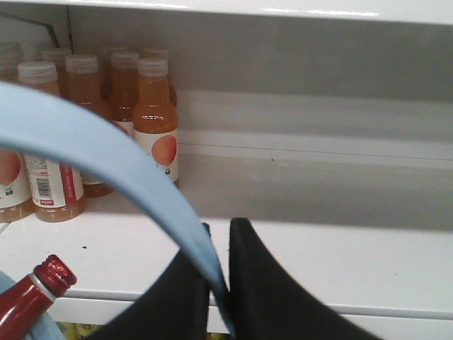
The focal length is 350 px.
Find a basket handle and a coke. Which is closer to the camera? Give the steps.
Basket handle: at (107, 151), depth ≈ 7.7 cm
Coke: at (28, 301), depth ≈ 21.5 cm
Compare the depths: 7.7 < 21.5
Closer to the camera: basket handle
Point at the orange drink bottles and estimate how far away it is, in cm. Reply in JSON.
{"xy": [154, 120], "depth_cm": 45.7}
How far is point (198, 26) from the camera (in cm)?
56.0
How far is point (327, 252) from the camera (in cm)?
42.7
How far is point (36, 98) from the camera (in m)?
0.074
